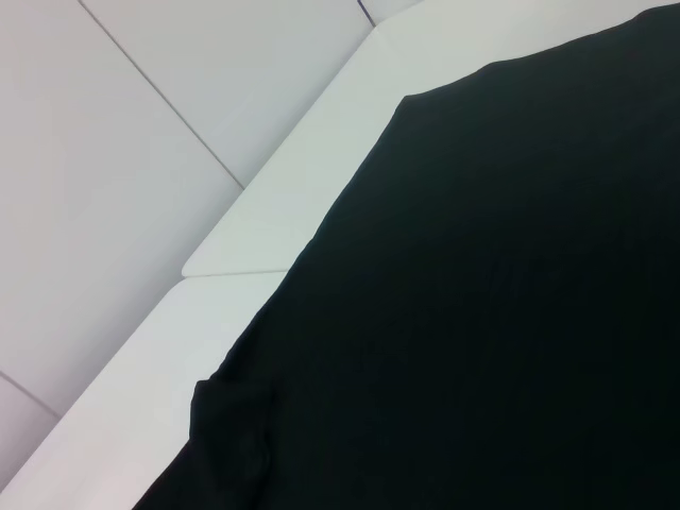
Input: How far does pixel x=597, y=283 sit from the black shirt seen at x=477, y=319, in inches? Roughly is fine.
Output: About 3 in apart.
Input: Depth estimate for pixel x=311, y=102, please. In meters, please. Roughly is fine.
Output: Maybe 1.03 m.
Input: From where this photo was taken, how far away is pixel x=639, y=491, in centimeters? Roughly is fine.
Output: Its depth is about 29 cm.
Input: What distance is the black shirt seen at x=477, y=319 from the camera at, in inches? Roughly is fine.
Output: Looks like 17 in.
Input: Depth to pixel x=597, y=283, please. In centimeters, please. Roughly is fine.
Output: It's 39 cm away.
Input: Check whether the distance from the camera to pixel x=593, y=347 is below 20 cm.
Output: No
